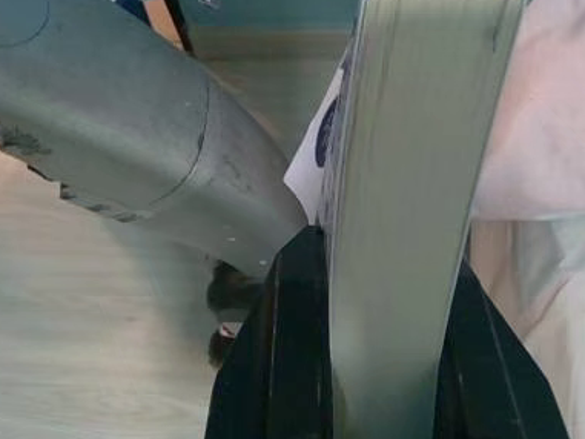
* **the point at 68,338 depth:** 913 mm
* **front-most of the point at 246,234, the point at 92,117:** the point at 92,117
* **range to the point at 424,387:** 73 mm
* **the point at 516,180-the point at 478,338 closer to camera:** the point at 478,338
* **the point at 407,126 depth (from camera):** 61 mm
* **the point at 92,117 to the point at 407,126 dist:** 244 mm
